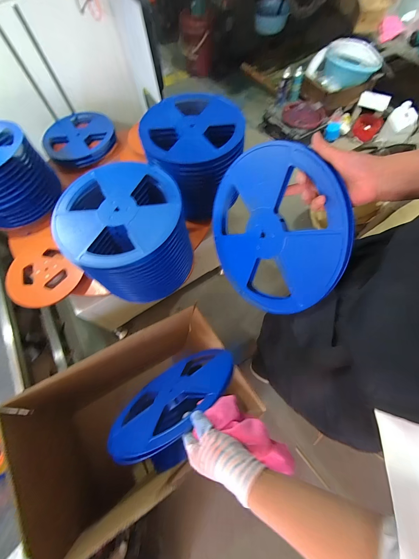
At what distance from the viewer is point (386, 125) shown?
1.656 meters

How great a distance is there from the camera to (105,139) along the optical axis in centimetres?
107.1

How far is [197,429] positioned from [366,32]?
2710 millimetres

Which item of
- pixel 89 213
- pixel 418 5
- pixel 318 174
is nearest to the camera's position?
pixel 318 174

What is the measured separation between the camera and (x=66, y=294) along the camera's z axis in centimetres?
80.7

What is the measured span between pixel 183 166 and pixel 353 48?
1.928 metres

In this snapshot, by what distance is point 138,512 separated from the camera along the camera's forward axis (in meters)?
0.520

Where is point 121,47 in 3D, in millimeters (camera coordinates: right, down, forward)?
(-384, -1011, 1028)

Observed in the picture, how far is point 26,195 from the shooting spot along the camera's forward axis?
0.912 m

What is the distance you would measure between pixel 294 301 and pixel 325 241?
0.129 meters

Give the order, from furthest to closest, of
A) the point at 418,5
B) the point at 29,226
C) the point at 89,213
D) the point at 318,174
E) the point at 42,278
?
the point at 418,5 > the point at 29,226 > the point at 42,278 > the point at 89,213 > the point at 318,174

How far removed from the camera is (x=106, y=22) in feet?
3.040

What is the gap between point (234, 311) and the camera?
4.096 ft

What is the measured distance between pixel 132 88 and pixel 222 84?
1404 millimetres

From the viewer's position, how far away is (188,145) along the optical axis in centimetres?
69.7

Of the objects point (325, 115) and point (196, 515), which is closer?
point (196, 515)

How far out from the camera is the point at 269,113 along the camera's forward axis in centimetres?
185.8

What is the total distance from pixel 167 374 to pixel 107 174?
0.594 m

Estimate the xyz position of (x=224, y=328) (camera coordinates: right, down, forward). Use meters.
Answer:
(0.077, 0.254, 1.232)

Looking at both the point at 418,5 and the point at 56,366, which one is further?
the point at 418,5

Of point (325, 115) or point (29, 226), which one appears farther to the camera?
point (325, 115)

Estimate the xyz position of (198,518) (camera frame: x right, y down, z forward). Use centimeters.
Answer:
(-5.3, 112.7, 111.4)

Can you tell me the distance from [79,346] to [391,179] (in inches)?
56.53
